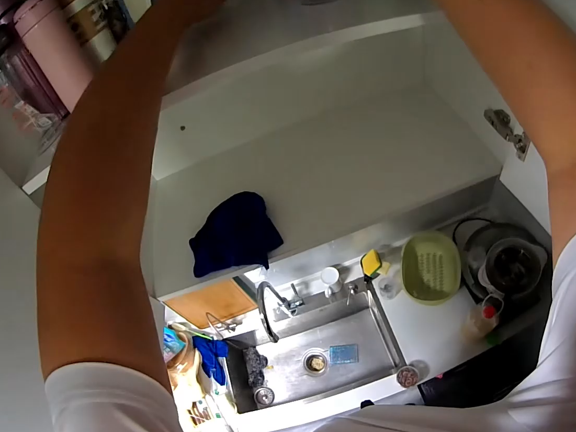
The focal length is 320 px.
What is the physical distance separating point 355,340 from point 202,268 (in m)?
1.116

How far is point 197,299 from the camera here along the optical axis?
1277mm

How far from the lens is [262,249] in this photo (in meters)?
0.558

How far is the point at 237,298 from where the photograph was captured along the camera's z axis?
4.231 feet

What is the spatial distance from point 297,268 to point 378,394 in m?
0.664

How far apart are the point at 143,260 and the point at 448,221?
125.5 centimetres

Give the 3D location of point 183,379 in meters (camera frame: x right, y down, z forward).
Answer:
(-0.469, 0.692, 1.204)

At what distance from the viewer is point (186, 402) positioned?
48.16 inches

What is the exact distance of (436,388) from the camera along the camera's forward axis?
150.3 centimetres

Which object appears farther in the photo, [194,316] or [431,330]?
[194,316]

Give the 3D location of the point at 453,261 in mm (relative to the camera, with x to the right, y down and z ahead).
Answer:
(678, 194, 1200)

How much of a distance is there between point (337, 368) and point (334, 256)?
53.9 centimetres

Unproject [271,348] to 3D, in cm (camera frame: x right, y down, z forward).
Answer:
(-9.8, 67.2, 154.6)

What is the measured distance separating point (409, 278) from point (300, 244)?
0.878 meters

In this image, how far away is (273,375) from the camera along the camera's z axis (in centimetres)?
143.4

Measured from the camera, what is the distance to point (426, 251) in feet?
4.363

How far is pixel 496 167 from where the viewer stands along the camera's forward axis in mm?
529

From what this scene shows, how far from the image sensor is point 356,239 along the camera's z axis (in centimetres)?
137.3

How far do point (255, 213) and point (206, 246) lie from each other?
0.112 metres
